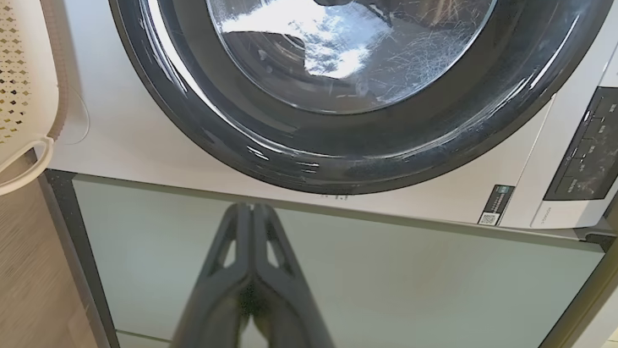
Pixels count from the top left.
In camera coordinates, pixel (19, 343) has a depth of 0.65m.
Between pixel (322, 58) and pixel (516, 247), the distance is 0.37m.
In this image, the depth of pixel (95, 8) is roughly 0.46m.
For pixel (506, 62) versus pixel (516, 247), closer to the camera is pixel (506, 62).
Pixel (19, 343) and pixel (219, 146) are 0.53m apart.
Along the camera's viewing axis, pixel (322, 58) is 0.48m out.
